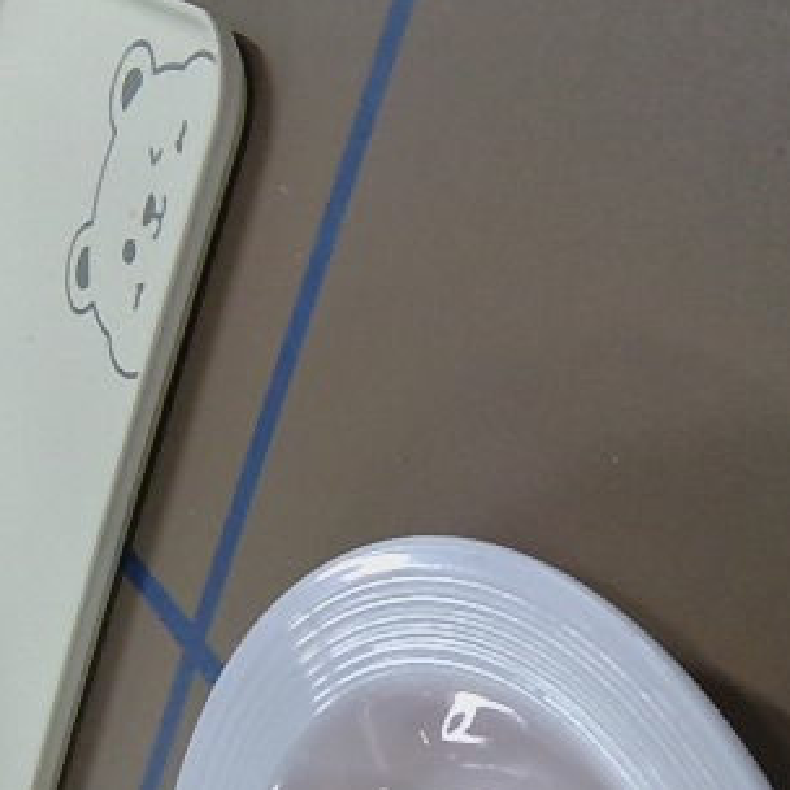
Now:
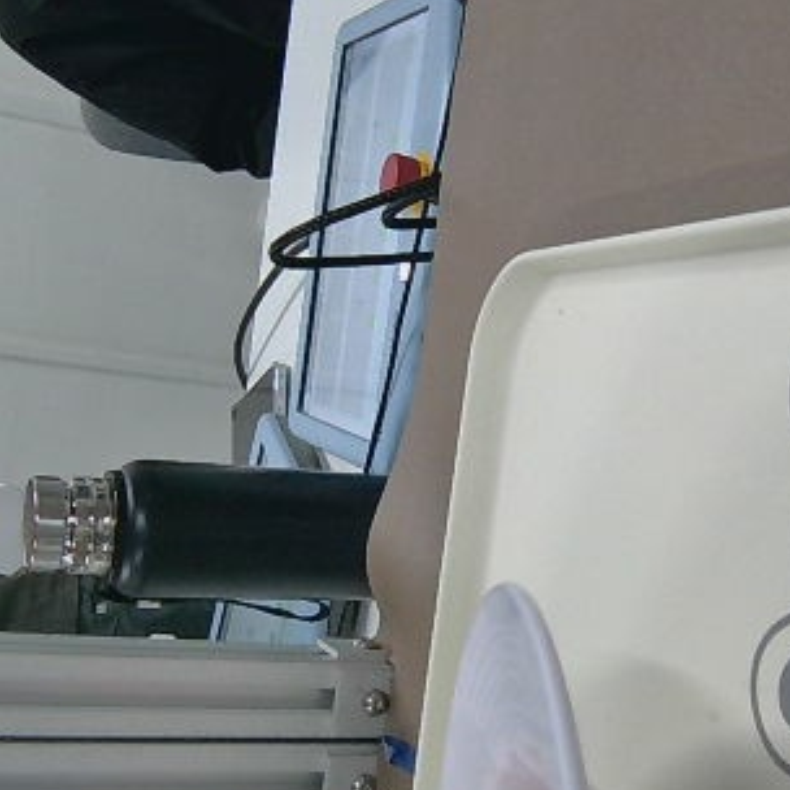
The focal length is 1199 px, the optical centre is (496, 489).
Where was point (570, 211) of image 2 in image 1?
out of view
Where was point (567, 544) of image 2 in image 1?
[8, 153]
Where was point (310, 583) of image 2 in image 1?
out of view
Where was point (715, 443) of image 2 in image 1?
[79, 108]
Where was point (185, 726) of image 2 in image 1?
out of view
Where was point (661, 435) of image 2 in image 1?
[58, 94]
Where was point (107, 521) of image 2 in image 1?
out of view
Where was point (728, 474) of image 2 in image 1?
[81, 130]
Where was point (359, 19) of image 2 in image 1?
out of view
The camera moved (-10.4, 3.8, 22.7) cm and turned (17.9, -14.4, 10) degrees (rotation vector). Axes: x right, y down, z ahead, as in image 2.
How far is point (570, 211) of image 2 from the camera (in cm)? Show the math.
Match in image 1: out of view, so can't triangulate
Estimated depth ≈ 38.0 cm
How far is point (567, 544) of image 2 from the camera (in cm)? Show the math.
Match in image 1: (8, 153)
Lens distortion: small
With the camera's turn undone = (8, 153) rotated by (-17.9, 14.4, -10) degrees = (328, 601)
Shift in x = 328 - 567 = -239 px
Pixels from centre = 328 - 496 = -168 px
Depth = (focal length * move right - pixels from centre * move ahead) / shift = (1199 * (-10.4) - (-168) * 22.7) / (-239) = (-12469.6 - (-3813.6)) / (-239) = -8656 / (-239) = 36.2 cm
